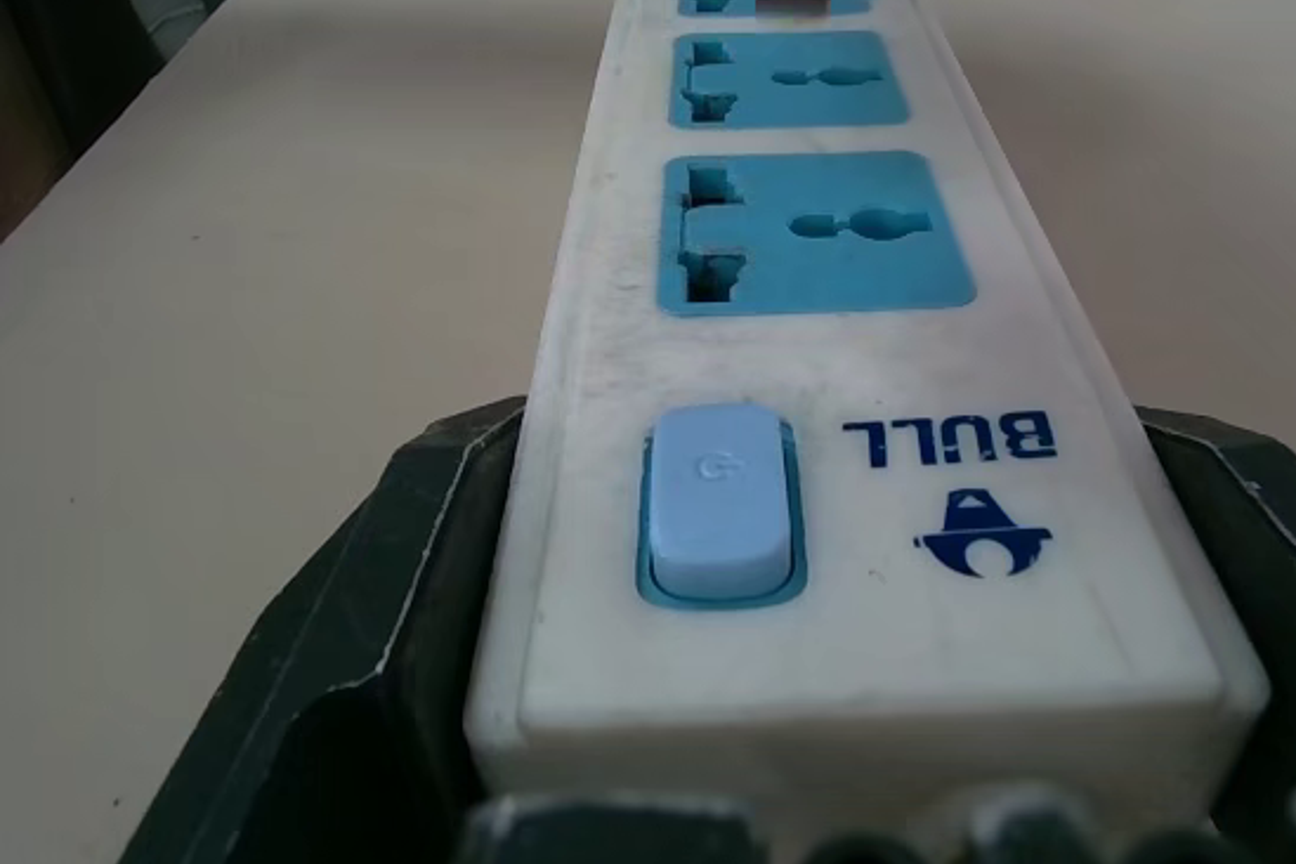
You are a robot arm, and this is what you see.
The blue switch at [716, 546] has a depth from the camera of 6.8 centimetres.
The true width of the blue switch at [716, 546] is 1.1 centimetres.
